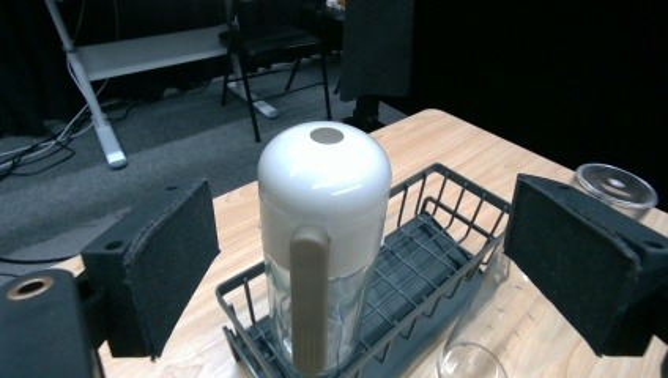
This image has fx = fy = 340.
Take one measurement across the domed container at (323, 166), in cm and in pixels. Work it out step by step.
Physical span: about 5.3 cm
Edge pixels: (263, 248), (378, 248)
Span in the image = 378 - 263 = 115 px
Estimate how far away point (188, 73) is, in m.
2.071
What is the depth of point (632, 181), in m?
0.151
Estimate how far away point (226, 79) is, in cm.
196.1
